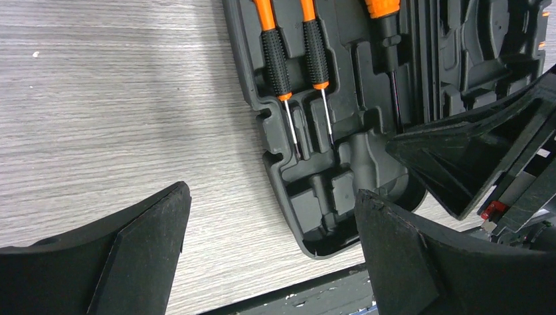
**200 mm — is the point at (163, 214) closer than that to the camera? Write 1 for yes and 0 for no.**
1

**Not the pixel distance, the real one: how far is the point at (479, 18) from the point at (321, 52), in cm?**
Estimated: 18.1 cm.

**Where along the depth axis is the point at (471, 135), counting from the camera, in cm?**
Looks like 17.0 cm.

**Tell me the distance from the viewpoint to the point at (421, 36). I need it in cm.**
The depth is 22.2 cm.

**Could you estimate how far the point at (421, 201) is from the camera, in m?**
Approximately 0.277 m.

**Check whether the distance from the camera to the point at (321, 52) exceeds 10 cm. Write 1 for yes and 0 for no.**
1

